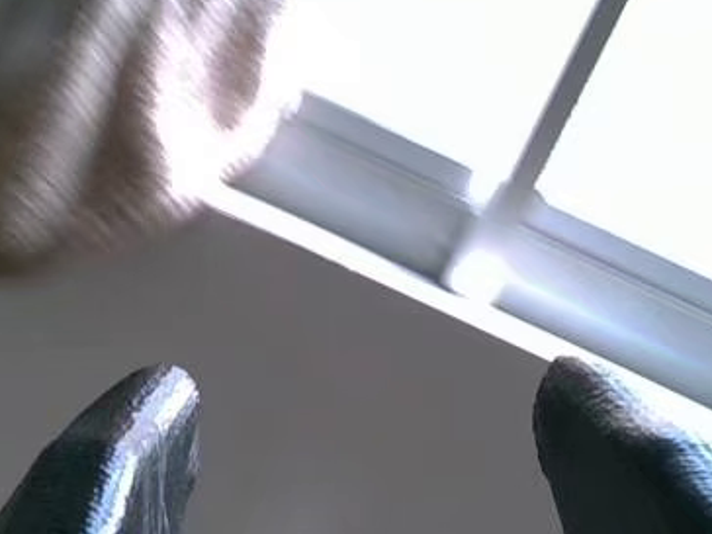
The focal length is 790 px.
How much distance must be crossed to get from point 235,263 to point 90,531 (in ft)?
0.941

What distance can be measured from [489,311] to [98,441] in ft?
1.150

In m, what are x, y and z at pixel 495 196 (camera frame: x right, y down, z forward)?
(0.074, -0.037, 0.436)

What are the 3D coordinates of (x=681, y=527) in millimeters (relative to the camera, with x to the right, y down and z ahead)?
(27, 22, 66)

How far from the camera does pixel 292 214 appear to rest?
1.323 ft

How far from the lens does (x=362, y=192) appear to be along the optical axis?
0.429 metres

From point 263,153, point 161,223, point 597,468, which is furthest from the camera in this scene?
point 263,153

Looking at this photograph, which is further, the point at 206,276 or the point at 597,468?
the point at 206,276

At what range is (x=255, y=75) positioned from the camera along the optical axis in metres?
0.345

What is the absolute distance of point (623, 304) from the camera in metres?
0.448

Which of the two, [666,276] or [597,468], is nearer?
[597,468]

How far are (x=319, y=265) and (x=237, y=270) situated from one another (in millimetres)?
36

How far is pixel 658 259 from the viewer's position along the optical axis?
0.444 m

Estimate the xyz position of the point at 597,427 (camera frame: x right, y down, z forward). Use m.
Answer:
(0.025, 0.017, 0.083)

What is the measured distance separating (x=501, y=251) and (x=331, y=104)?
4.70 inches

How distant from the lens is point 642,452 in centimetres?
7.4

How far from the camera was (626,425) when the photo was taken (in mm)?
79

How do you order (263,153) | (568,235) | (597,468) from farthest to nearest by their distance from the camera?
1. (568,235)
2. (263,153)
3. (597,468)

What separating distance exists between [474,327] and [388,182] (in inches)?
4.48

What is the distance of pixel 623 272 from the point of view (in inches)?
17.51

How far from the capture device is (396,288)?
0.352m

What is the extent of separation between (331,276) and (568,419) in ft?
0.856

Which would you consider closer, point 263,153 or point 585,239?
point 263,153
